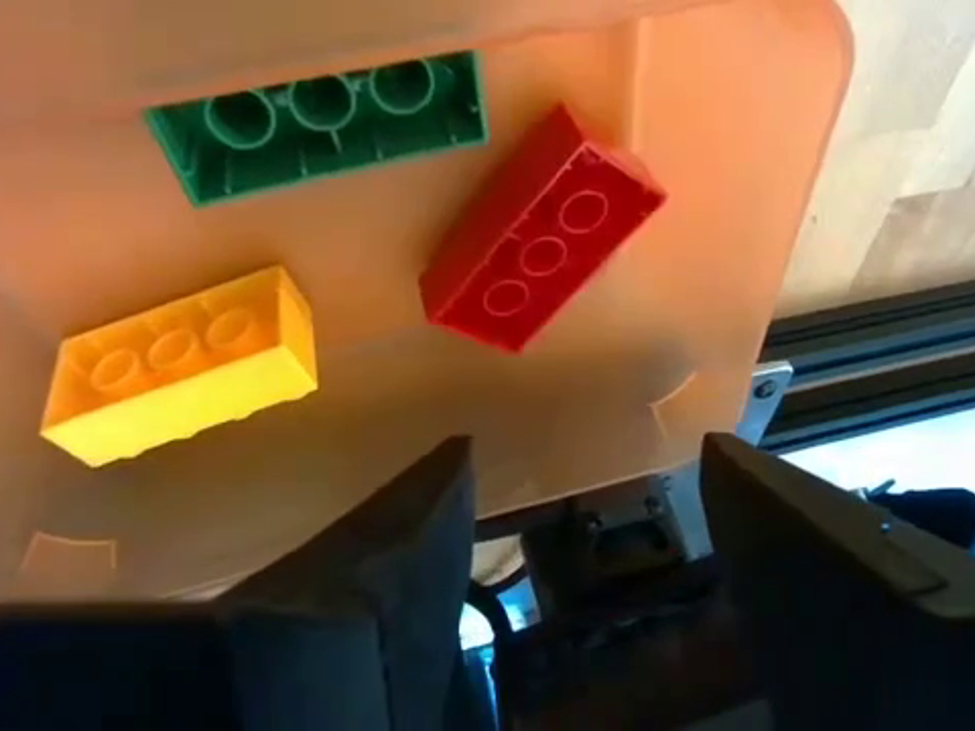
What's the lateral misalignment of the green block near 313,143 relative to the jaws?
Left: 55 millimetres.
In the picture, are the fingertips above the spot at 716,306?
No.
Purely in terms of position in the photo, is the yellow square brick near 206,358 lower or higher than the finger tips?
Higher.
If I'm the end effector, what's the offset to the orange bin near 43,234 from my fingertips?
Left: 123 millimetres, up: 31 millimetres and forward: 58 millimetres.
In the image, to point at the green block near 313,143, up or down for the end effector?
Up.
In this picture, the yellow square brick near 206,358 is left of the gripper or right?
Left.
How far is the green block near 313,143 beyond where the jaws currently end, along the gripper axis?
50 millimetres.
